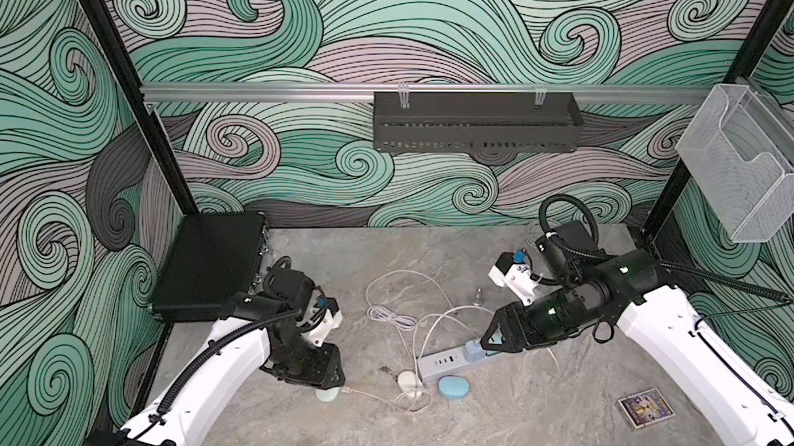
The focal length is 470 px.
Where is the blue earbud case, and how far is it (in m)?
(452, 387), 0.936 m
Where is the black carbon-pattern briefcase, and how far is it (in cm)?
(211, 265), 109.0 cm
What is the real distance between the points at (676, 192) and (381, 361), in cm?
82.1
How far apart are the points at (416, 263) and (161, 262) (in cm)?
59.2
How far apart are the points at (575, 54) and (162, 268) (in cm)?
99.4
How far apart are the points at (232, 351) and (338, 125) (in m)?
0.663
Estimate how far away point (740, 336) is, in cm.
96.1
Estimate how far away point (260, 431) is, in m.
0.899
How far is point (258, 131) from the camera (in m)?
1.064
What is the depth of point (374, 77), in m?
0.976
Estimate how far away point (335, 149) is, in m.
1.100
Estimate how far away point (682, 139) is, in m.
0.972
